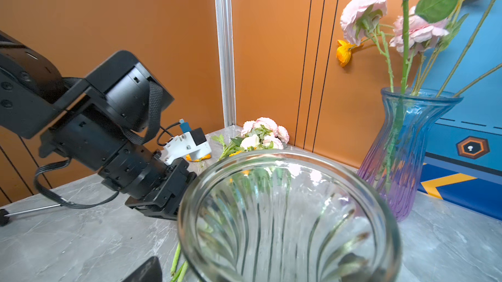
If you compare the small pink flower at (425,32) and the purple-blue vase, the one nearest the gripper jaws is the purple-blue vase.
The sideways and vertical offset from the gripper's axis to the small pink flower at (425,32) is 27.9 cm right and 12.4 cm up.
